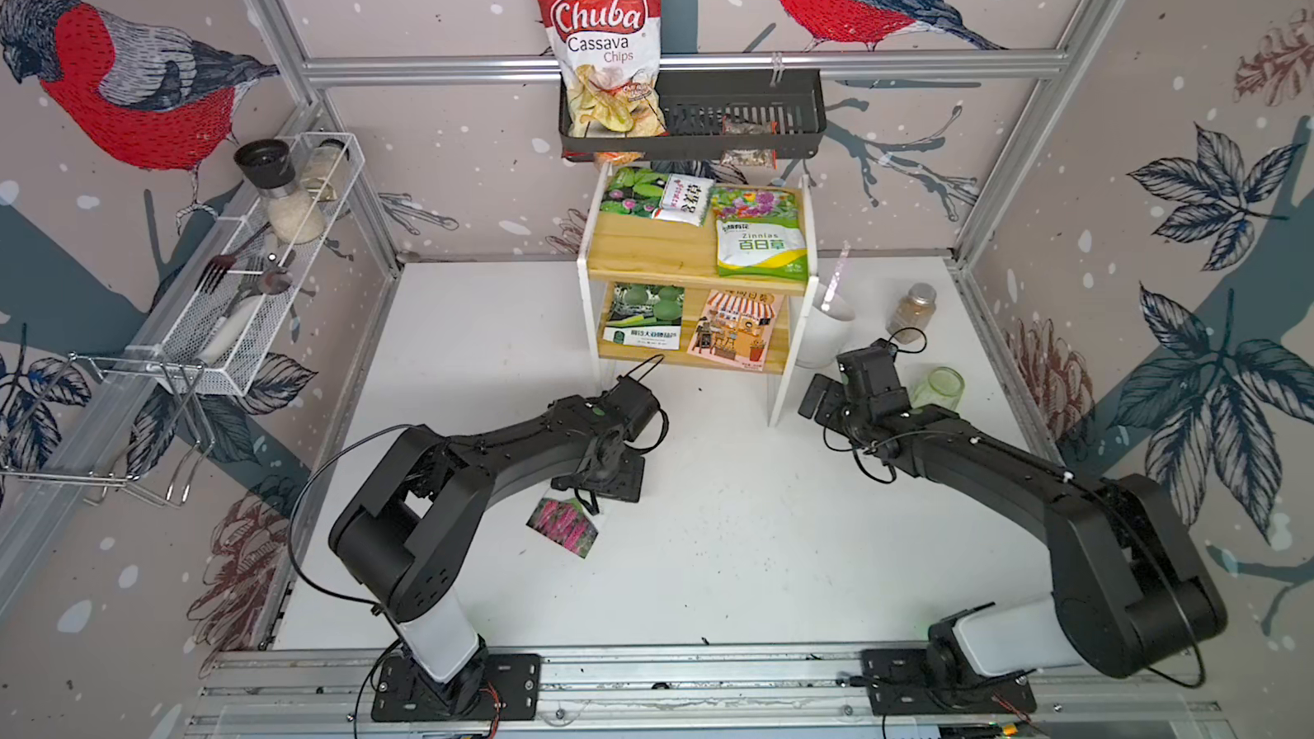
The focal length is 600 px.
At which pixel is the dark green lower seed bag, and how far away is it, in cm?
(650, 317), 93.0 cm
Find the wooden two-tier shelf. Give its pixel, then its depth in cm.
(688, 273), 75.5 cm
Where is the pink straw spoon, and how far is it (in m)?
(830, 292), 1.035 m
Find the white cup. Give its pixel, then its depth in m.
(841, 308), 1.028 m
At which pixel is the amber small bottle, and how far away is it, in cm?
(913, 311), 103.5 cm
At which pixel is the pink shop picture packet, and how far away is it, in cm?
(738, 327), 91.2 cm
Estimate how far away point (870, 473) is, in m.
0.80
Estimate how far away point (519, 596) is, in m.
0.83
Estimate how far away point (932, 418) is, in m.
0.66
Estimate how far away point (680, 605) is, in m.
0.81
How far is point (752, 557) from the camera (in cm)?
85.4
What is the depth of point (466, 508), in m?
0.47
